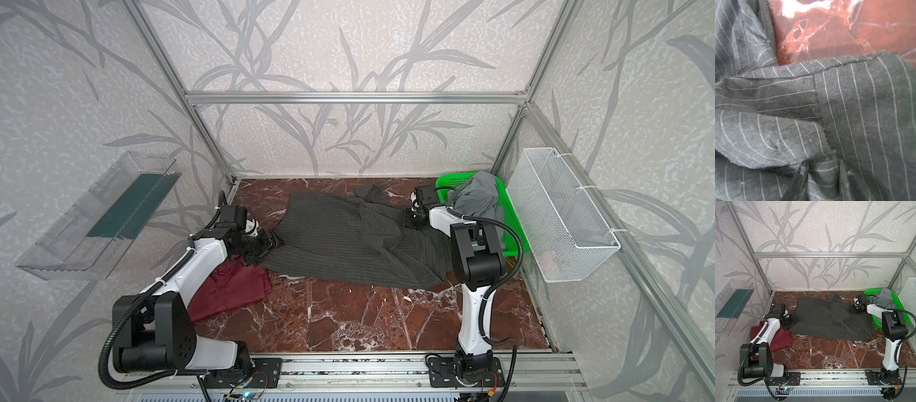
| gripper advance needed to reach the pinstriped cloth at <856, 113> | 1.3 centimetres |
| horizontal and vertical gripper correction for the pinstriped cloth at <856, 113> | 2.8 centimetres to the right / 4.0 centimetres up |
